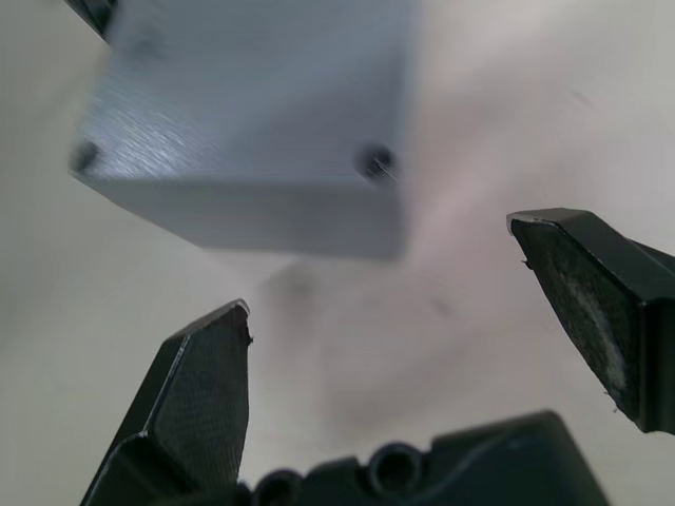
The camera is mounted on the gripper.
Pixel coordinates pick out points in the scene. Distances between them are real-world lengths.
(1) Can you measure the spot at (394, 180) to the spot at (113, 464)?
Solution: I get 70 mm.
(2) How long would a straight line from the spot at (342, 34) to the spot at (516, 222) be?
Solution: Close to 60 mm.
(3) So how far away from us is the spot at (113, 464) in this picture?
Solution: About 63 mm from the camera.
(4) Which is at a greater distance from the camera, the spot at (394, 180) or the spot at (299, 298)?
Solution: the spot at (299, 298)
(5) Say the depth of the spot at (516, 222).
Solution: The camera is 100 mm from the spot at (516, 222).
